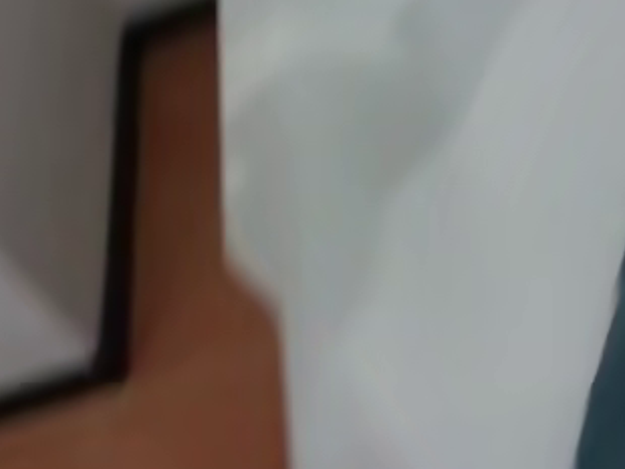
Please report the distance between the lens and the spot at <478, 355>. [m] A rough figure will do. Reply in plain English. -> Its depth is about 0.5 metres.
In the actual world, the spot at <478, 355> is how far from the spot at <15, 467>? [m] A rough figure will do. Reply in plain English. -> That's roughly 1.2 metres.
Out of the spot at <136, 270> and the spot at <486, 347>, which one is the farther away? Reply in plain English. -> The spot at <136, 270> is deeper.
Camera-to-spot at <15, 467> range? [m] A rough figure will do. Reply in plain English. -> That's 1.5 metres.
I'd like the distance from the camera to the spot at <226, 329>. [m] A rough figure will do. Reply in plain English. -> 1.5 metres or so.
